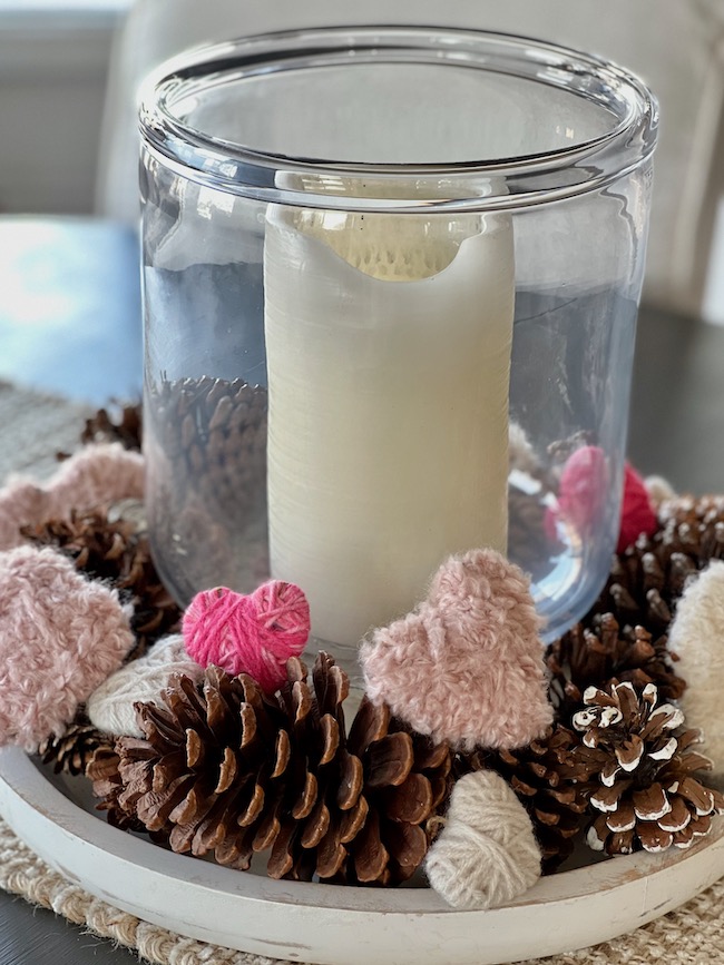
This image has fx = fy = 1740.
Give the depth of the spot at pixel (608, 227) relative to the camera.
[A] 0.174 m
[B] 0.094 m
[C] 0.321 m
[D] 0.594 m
D
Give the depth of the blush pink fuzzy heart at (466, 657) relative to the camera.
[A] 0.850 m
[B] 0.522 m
B
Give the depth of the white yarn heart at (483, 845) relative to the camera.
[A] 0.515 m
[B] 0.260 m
A
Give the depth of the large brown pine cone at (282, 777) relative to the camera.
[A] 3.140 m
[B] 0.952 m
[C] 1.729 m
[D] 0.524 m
D
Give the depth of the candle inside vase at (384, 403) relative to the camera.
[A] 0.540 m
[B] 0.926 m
A
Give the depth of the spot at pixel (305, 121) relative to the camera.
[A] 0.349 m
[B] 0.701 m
B
